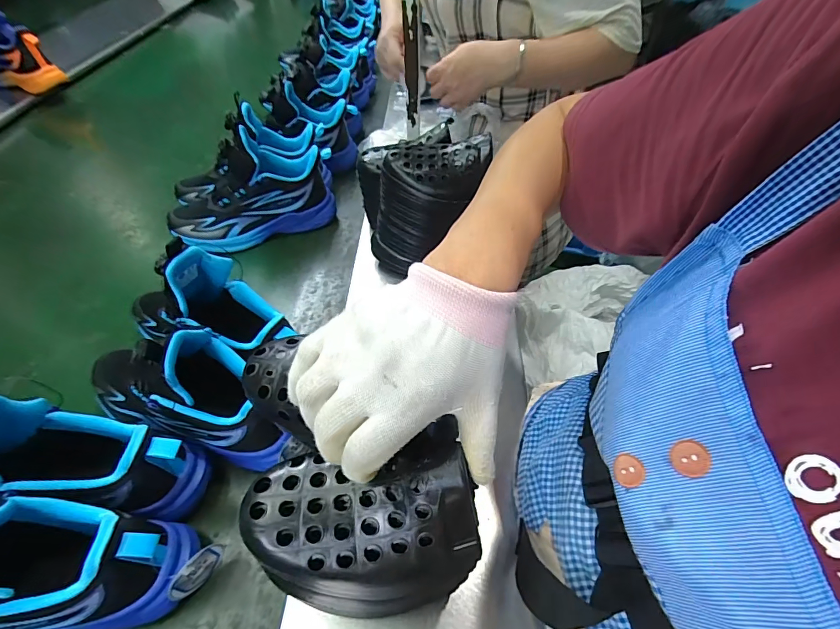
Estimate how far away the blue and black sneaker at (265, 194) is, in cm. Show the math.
Opposite edges: (168, 216), (336, 216)
Actual span parallel to the image plane: about 27.3 cm
Span in pixels = 336 - 168 = 168 px
Focal length: about 400 px
Depth = focal length * actual span / span in pixels = 400 * 27.3 / 168 = 65.0 cm
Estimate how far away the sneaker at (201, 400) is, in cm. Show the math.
Opposite edges: (94, 362), (289, 438)
Actual span parallel to the image plane: about 20.8 cm
Span in pixels = sqrt((289 - 94)^2 + (438 - 362)^2) = 209 px
Depth = focal length * actual span / span in pixels = 400 * 20.8 / 209 = 39.8 cm
